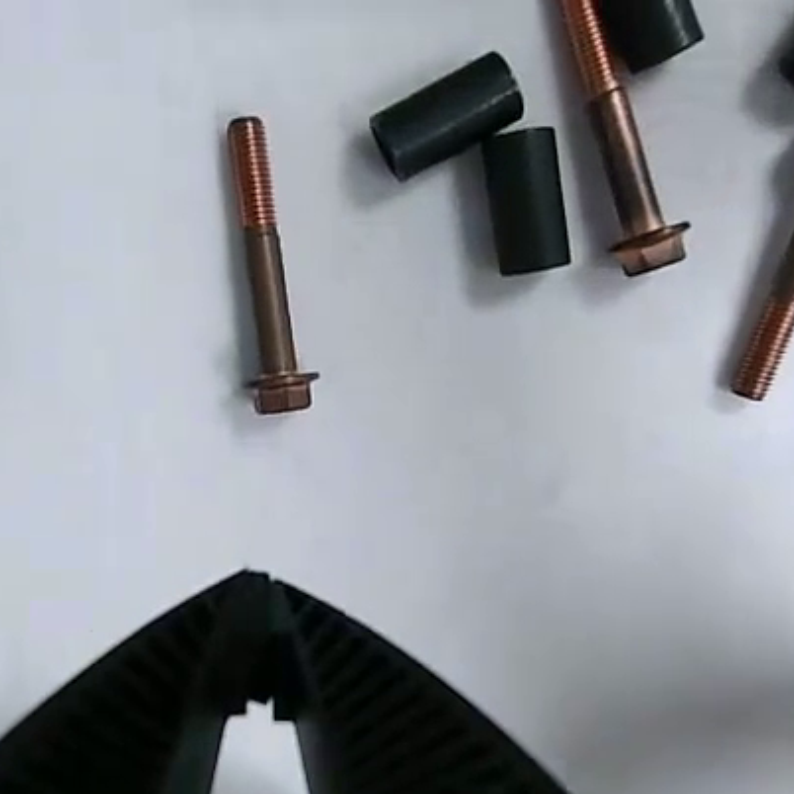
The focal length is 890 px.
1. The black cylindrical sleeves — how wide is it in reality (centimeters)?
approx. 1.7 cm
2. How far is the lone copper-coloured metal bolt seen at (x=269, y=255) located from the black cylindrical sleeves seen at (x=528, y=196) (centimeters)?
approx. 6.6 cm
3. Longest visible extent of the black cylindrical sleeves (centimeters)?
approx. 3.4 cm
